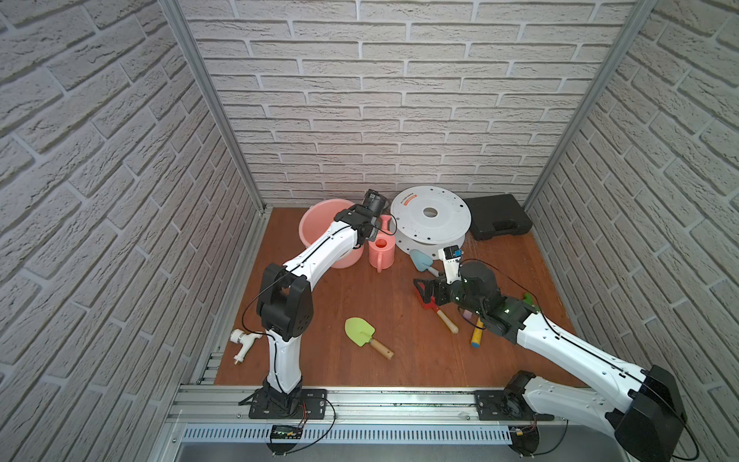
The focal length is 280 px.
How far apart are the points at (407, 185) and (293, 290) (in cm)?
79.0
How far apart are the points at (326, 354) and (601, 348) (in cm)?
83.6
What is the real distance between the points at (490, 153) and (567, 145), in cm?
25.5
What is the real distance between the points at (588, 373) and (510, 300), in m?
0.172
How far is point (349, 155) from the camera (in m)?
1.070
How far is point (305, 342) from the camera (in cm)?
86.7
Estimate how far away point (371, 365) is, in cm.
82.3
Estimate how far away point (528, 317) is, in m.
0.549
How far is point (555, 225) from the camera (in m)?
1.066
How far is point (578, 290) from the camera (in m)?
0.944
